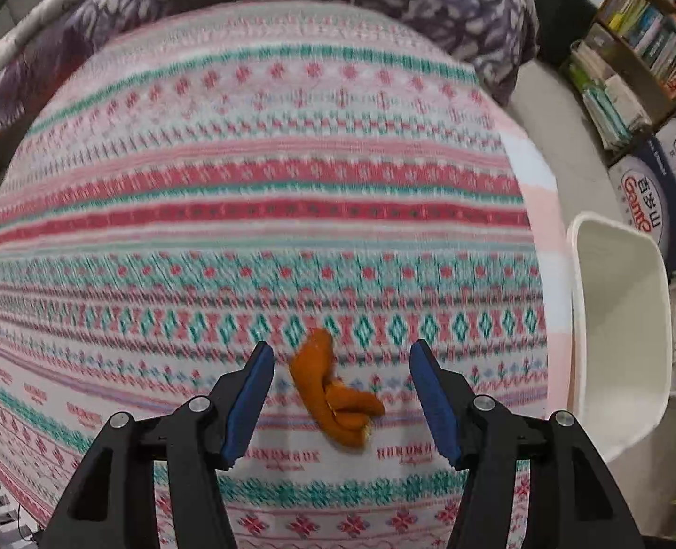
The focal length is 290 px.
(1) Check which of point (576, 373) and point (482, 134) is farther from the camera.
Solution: It's point (482, 134).
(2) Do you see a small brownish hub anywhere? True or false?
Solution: false
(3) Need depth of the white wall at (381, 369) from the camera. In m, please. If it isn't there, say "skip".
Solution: skip
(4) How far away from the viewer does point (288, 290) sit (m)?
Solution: Its depth is about 0.151 m.
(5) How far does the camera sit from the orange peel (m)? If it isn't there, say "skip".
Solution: Roughly 0.135 m.
